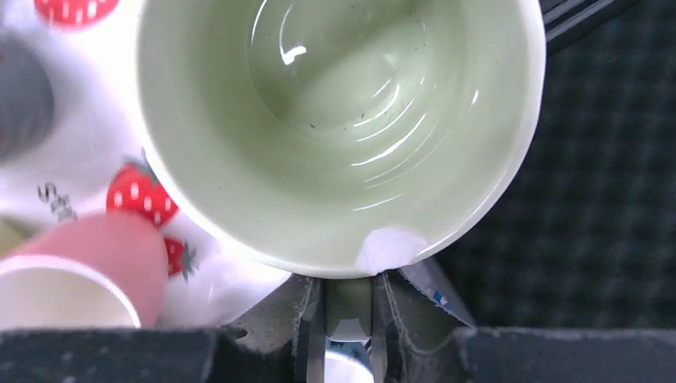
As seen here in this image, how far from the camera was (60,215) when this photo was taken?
29.1cm

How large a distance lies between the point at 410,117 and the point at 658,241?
0.158 meters

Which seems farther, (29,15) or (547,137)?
(29,15)

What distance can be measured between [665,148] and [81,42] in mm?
336

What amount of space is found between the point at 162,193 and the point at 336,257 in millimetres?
221

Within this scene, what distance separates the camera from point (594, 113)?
0.743 ft

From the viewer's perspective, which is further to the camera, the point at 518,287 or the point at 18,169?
the point at 18,169

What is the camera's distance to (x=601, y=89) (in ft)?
0.755

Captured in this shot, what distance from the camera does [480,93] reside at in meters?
0.113

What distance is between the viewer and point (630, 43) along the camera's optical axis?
9.22 inches

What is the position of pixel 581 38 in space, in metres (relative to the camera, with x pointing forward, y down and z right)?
(0.245, -0.091, 0.144)

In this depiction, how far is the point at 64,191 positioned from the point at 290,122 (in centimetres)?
21.5

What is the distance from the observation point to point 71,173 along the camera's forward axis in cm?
28.4

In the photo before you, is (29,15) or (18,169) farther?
(18,169)

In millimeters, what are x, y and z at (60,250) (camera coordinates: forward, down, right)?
(204, 29, -132)

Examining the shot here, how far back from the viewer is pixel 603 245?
208 millimetres

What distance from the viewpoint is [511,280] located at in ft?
0.717

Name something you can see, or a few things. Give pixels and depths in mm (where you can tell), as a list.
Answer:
- blurred pink cup [60,267]
- case lid [644,165]: 210 mm
